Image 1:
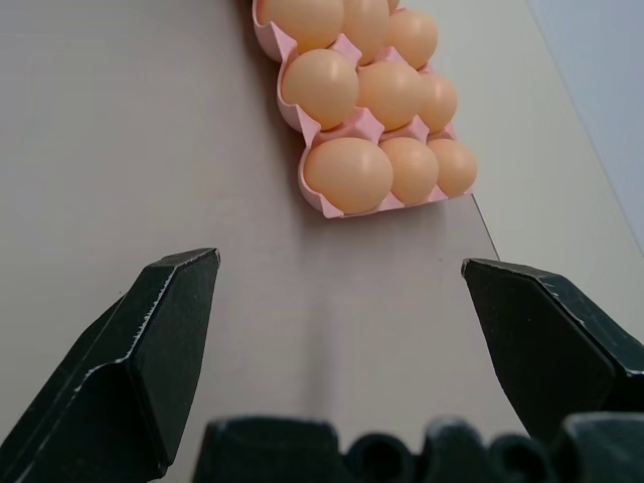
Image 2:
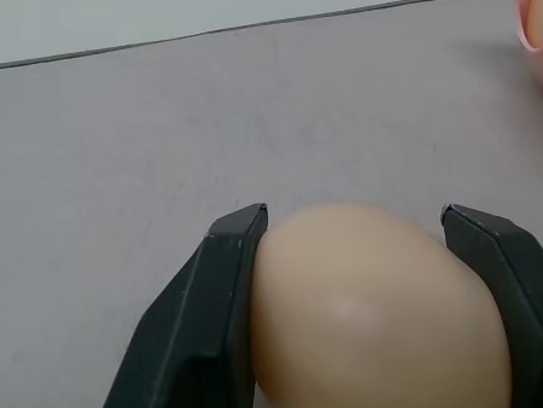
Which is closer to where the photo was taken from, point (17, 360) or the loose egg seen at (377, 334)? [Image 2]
the loose egg seen at (377, 334)
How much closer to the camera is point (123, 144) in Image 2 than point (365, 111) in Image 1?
3.2 inches
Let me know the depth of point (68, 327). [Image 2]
about 4.1 inches
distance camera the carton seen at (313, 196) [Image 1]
about 7.7 inches
